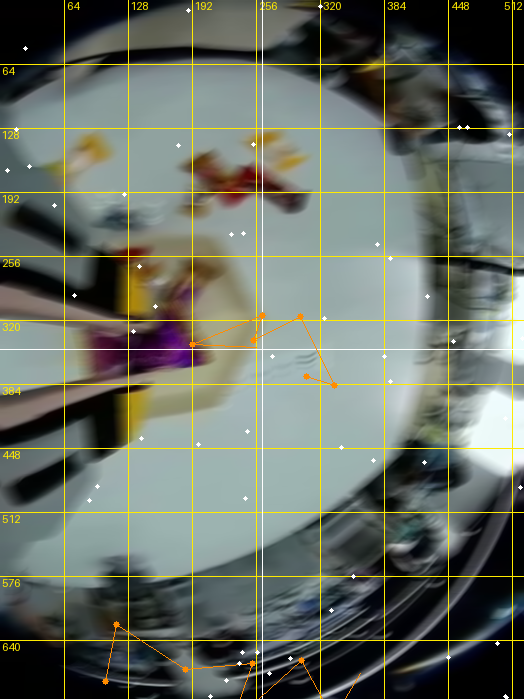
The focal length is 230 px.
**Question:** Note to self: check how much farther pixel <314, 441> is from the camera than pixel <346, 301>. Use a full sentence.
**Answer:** Pixel <314, 441> sits deeper in the scene than pixel <346, 301>, by 73 millimetres.

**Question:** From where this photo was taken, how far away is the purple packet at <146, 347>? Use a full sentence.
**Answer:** The estimated depth of the purple packet at <146, 347> from the camera is 119 millimetres.

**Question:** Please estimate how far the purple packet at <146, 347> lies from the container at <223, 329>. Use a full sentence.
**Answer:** The distance of the purple packet at <146, 347> from the container at <223, 329> is about 162 millimetres.

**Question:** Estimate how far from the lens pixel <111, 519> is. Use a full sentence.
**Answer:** The camera is separated from pixel <111, 519> by 282 millimetres.

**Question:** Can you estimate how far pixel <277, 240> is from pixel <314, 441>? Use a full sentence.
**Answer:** distance from pixel <314, 441> to pixel <277, 240> is roughly 382 millimetres

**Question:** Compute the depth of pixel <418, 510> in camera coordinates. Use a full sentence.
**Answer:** The camera sees pixel <418, 510> at a depth of 2439 millimetres.

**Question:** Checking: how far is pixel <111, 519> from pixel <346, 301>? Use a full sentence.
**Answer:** The 3D distance between pixel <111, 519> and pixel <346, 301> comes to 586 millimetres.

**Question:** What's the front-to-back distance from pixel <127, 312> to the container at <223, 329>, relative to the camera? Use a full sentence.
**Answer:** Measured from the camera, the container at <223, 329> sits behind pixel <127, 312> by 196 millimetres.

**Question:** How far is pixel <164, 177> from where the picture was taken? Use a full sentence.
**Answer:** Pixel <164, 177> lies at roughly 195 millimetres from the camera.

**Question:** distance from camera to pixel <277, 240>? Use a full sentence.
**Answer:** Measured from the camera, pixel <277, 240> is 283 millimetres away.

